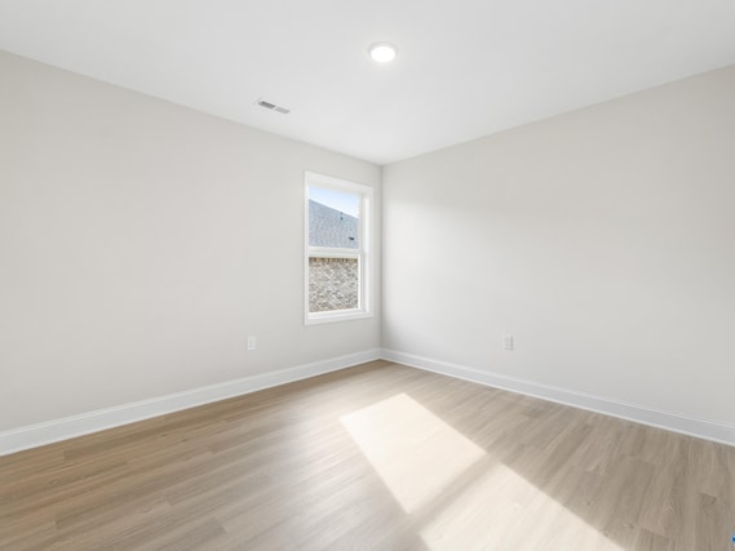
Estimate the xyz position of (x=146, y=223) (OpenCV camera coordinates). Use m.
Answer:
(-1.64, -0.39, 2.74)

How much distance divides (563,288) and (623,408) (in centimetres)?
98

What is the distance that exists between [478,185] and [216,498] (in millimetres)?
3244

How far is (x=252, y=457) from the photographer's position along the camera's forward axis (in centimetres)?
218

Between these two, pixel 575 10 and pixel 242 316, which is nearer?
pixel 575 10

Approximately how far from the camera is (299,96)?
9.05 feet

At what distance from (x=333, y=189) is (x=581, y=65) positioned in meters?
2.57

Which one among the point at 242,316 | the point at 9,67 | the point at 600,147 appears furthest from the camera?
the point at 242,316

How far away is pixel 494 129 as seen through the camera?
3.35 m

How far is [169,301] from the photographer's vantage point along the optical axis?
2860 mm

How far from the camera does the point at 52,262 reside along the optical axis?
2.36 meters

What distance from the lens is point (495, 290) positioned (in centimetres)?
345

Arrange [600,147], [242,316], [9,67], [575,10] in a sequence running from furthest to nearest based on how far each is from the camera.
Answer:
1. [242,316]
2. [600,147]
3. [9,67]
4. [575,10]

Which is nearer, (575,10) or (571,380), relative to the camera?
(575,10)

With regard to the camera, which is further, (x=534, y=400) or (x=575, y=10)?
(x=534, y=400)

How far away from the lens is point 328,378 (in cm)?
372

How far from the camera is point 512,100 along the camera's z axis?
9.10 ft

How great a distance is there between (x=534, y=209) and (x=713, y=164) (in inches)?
45.7

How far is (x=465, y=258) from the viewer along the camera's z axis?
145 inches

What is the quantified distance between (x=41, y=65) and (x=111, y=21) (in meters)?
0.78

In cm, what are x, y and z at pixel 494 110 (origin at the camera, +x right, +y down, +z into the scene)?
(104, -135, 295)

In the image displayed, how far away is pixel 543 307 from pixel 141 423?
3283 mm

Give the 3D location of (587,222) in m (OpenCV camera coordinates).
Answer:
(1.75, -0.42, 2.86)
